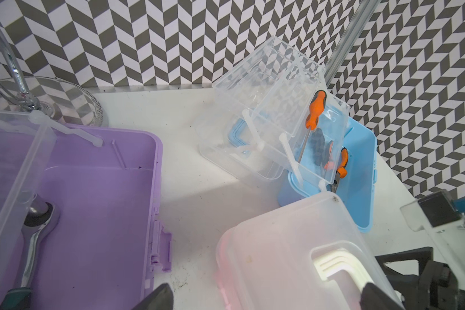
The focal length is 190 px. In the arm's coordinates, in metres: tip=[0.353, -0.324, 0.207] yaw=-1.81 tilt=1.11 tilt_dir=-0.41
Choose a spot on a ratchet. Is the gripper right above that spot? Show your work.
Ratchet: at (35, 222)
Spot straight below the gripper: (204, 306)
Offset right in the image: about -0.204 m
Offset up in the image: about 0.072 m
Image right, in the arm's axes = (cos(yaw), sin(yaw)) = (cos(-1.81), sin(-1.81)) = (-0.237, -0.972)
Image up, in the arm's axes = (-sin(yaw), cos(yaw)) = (0.972, -0.237)
Move = offset right * image right + offset up * image up = -0.204 * (-0.237, -0.972) + 0.072 * (0.972, -0.237) = (0.118, 0.181) m
Goal = tip + move = (0.353, -0.324) + (0.118, 0.181) = (0.471, -0.143) m
Distance to move = sqrt(0.118^2 + 0.181^2) = 0.216 m
Lined up (within 0.02 m)? 0.216 >= 0.02, so no
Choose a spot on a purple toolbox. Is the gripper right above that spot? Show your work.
Purple toolbox: at (96, 204)
Spot straight below the gripper: (204, 306)
Offset right in the image: about -0.161 m
Offset up in the image: about 0.106 m
Image right, in the arm's axes = (cos(yaw), sin(yaw)) = (cos(-1.81), sin(-1.81)) = (-0.237, -0.972)
Image up, in the arm's axes = (-sin(yaw), cos(yaw)) = (0.972, -0.237)
Move = offset right * image right + offset up * image up = -0.161 * (-0.237, -0.972) + 0.106 * (0.972, -0.237) = (0.141, 0.131) m
Goal = tip + move = (0.353, -0.324) + (0.141, 0.131) = (0.494, -0.193) m
Distance to move = sqrt(0.141^2 + 0.131^2) = 0.192 m
Lined up (within 0.02 m)? 0.192 >= 0.02, so no
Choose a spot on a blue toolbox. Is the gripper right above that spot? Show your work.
Blue toolbox: at (359, 174)
Spot straight below the gripper: (204, 306)
Offset right in the image: about 0.298 m
Offset up in the image: about 0.233 m
Image right, in the arm's axes = (cos(yaw), sin(yaw)) = (cos(-1.81), sin(-1.81)) = (-0.237, -0.972)
Image up, in the arm's axes = (-sin(yaw), cos(yaw)) = (0.972, -0.237)
Move = offset right * image right + offset up * image up = 0.298 * (-0.237, -0.972) + 0.233 * (0.972, -0.237) = (0.156, -0.345) m
Goal = tip + move = (0.353, -0.324) + (0.156, -0.345) = (0.509, -0.669) m
Distance to move = sqrt(0.156^2 + (-0.345)^2) = 0.379 m
Lined up (within 0.02 m)? 0.379 >= 0.02, so no
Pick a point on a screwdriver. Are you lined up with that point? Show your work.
Screwdriver: at (313, 111)
Spot straight below the gripper: (204, 306)
Offset right in the image: about 0.148 m
Offset up in the image: about 0.288 m
Image right, in the arm's axes = (cos(yaw), sin(yaw)) = (cos(-1.81), sin(-1.81)) = (-0.237, -0.972)
Image up, in the arm's axes = (-sin(yaw), cos(yaw)) = (0.972, -0.237)
Move = offset right * image right + offset up * image up = 0.148 * (-0.237, -0.972) + 0.288 * (0.972, -0.237) = (0.245, -0.212) m
Goal = tip + move = (0.353, -0.324) + (0.245, -0.212) = (0.598, -0.536) m
Distance to move = sqrt(0.245^2 + (-0.212)^2) = 0.324 m
Lined up (within 0.02 m)? 0.324 >= 0.02, so no
